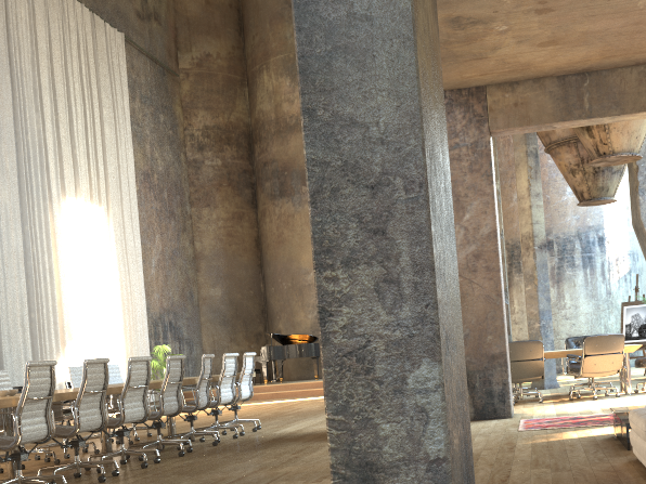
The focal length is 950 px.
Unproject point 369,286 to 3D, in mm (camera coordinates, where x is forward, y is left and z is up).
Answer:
(3476, -168, -163)

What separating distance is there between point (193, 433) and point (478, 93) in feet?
16.6

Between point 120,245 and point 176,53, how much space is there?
24.7ft

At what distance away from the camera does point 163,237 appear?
24.2 meters

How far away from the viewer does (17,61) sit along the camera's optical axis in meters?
18.0

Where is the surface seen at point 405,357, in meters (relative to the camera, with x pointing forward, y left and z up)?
(3.42, -0.30, -0.42)

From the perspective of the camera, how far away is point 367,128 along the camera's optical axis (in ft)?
11.6

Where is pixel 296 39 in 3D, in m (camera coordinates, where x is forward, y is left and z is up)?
(3.63, 0.09, 0.73)

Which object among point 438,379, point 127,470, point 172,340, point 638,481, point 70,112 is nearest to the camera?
point 438,379

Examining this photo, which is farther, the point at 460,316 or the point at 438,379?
the point at 460,316

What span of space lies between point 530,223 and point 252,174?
12.3 m

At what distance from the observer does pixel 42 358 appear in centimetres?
1727

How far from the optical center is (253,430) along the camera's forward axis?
1202 centimetres

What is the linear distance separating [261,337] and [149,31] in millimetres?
8538

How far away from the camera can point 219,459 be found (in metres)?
8.80

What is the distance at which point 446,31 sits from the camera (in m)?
9.30

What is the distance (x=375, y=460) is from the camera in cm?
340

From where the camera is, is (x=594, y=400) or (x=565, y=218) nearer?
(x=594, y=400)

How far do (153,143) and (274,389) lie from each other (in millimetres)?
6826

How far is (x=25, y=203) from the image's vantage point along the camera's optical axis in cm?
1744

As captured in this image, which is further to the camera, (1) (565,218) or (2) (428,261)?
(1) (565,218)

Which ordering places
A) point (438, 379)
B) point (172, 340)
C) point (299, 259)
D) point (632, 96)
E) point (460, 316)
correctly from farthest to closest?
1. point (299, 259)
2. point (172, 340)
3. point (632, 96)
4. point (460, 316)
5. point (438, 379)

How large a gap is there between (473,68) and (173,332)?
15.1 metres
